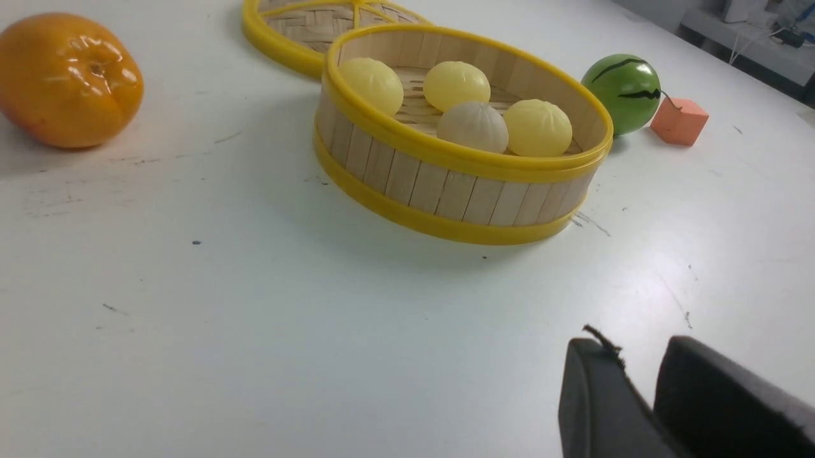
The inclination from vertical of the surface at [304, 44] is 80°.
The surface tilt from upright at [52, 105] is 4°.
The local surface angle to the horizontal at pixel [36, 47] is 41°.
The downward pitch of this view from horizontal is 37°.
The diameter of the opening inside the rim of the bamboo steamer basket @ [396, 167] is 20.9 centimeters.
